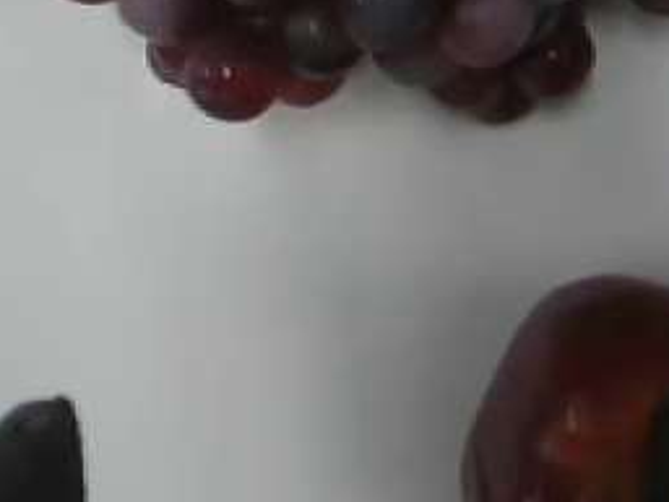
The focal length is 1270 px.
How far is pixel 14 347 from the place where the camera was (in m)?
0.309

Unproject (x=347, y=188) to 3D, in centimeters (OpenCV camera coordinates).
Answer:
(0.3, -1.4, 29.4)

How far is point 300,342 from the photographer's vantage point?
0.992 feet

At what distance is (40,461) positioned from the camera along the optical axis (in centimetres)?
10.5

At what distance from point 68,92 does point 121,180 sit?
24 mm

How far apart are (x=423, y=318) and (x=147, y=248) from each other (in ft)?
0.219

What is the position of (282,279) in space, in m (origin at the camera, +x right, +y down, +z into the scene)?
(-0.012, 0.007, 0.300)

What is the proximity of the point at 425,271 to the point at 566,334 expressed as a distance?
2.69 inches

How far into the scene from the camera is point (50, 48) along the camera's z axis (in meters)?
0.295

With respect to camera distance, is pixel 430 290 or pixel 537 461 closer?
pixel 537 461

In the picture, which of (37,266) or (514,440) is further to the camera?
(37,266)

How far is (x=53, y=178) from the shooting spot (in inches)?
11.84

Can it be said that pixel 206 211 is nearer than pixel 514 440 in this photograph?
No

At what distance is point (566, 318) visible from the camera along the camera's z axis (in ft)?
0.774

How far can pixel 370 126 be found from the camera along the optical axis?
29.1 centimetres

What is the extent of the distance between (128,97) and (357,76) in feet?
0.176

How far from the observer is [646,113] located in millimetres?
285

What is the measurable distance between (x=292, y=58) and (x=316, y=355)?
90 mm

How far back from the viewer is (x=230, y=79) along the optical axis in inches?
9.11

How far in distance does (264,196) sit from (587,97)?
3.04 inches

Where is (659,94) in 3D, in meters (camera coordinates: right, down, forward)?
(0.073, -0.035, 0.283)
